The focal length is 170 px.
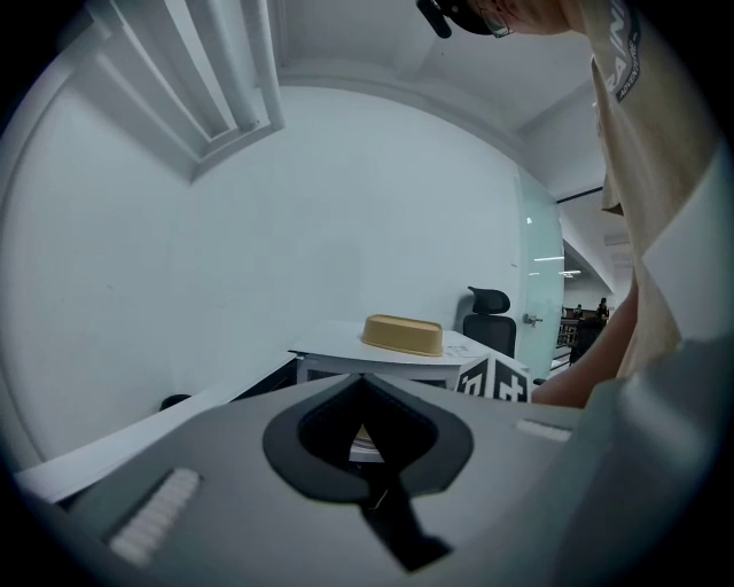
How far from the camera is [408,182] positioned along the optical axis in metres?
0.943

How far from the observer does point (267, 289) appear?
0.811 meters

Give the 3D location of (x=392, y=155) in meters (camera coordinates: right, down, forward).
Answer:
(0.171, -0.865, 0.920)

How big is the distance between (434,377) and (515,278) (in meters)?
1.436

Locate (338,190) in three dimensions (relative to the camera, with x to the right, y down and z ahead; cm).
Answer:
(-14.7, -55.6, 86.6)

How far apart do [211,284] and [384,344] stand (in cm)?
96.9

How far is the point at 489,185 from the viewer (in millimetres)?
1081

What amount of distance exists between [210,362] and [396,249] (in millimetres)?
1234

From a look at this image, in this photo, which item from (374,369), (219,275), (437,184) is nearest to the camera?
(374,369)

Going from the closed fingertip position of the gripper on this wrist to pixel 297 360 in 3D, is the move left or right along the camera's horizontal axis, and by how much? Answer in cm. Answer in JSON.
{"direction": "left", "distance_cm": 11.0}

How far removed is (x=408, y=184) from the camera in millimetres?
943

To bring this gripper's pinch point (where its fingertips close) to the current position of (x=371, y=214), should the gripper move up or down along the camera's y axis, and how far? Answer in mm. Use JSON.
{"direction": "up", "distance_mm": 478}

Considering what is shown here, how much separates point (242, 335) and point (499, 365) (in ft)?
3.391

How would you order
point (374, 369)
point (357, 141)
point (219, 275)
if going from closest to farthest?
point (374, 369) < point (219, 275) < point (357, 141)

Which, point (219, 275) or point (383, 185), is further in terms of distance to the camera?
point (383, 185)

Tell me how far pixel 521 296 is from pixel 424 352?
147.8cm

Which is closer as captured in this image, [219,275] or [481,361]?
[481,361]

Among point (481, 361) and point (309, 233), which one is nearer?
point (481, 361)

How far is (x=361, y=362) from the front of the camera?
0.253 m

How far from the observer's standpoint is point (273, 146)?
77.9 centimetres

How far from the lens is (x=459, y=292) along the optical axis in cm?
102.8

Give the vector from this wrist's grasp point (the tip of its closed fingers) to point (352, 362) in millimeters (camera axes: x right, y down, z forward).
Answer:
(-28, 55, 143)

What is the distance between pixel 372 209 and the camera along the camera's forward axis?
2.966 ft

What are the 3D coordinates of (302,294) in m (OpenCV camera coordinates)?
(-0.321, 0.010, 0.846)

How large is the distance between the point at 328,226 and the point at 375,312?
52.0 cm

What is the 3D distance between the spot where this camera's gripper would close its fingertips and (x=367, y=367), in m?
0.156

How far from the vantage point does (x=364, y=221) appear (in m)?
0.897
